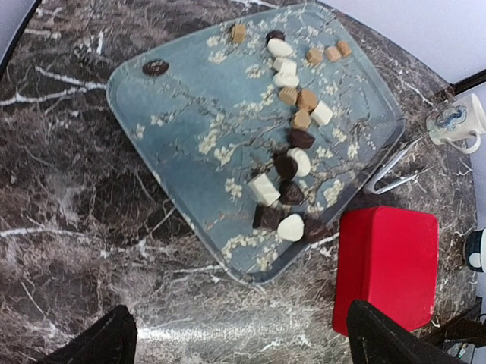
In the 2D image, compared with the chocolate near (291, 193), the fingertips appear lower.
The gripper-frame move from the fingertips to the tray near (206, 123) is 3.9 cm left, 2.9 cm up and 24.1 cm forward.
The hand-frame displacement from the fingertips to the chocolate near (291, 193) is 6.1 cm right, 4.7 cm down and 20.8 cm forward.
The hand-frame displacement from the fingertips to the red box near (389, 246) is 19.4 cm right, 10.6 cm down and 17.1 cm forward.
